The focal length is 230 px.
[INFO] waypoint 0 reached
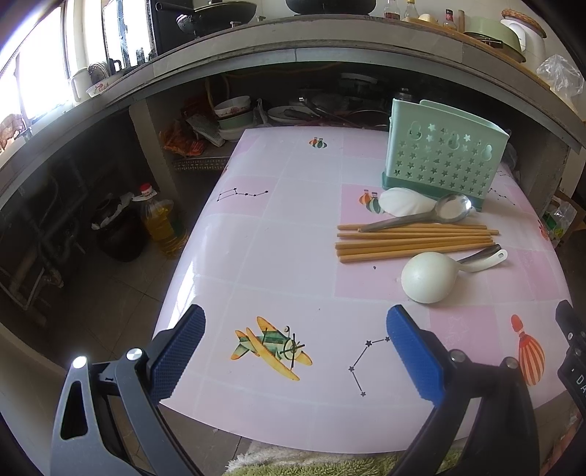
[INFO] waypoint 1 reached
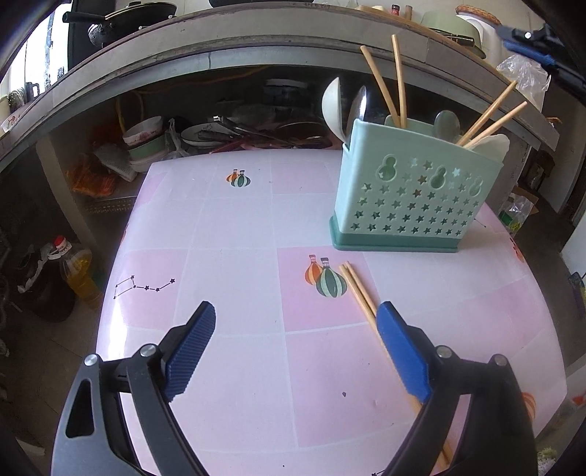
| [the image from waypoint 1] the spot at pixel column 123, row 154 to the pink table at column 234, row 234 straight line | 68 centimetres |
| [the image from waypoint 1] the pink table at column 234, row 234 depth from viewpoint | 26 centimetres |
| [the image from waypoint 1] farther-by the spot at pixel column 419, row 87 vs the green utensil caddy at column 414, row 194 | 11 centimetres |
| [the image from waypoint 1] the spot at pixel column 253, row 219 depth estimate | 28 centimetres |
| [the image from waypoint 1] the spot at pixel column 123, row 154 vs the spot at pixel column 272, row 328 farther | the spot at pixel column 123, row 154 |
